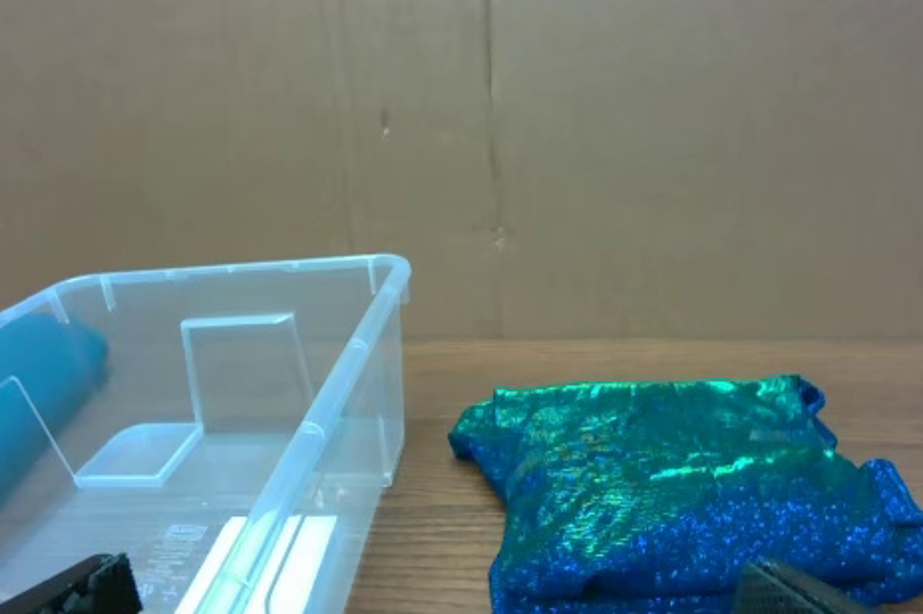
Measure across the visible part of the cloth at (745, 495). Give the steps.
True span: about 19.9 cm
Edges: (505, 508), (904, 488)
Span in the image = sqrt((904 - 505)^2 + (508 - 488)^2) = 400 px
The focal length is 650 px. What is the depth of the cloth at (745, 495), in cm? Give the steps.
Distance = focal length * true span / span in the image = 650 * 19.9 / 400 = 32.3 cm
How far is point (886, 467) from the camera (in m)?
0.326
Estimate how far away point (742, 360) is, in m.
0.551
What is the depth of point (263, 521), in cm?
22.0
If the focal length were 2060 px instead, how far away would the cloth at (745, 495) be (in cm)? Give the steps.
Distance = focal length * true span / span in the image = 2060 * 19.9 / 400 = 102.5 cm
